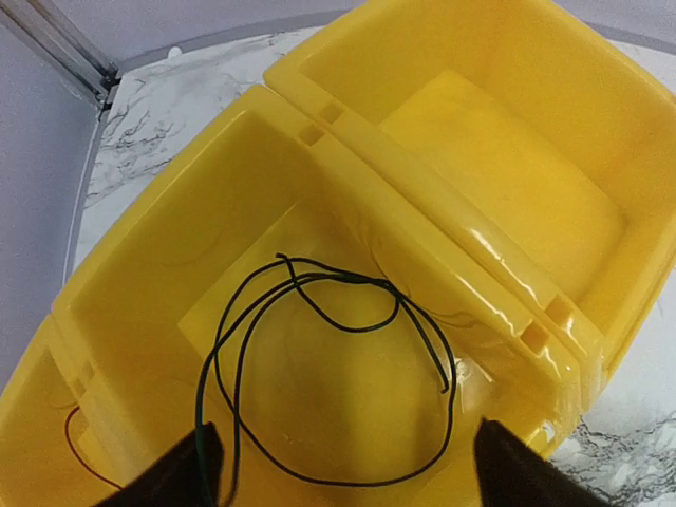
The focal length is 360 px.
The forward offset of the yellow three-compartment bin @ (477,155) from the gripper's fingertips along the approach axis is 4.8 in.
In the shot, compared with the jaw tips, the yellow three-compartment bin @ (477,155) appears higher.
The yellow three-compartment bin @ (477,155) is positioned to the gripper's right.
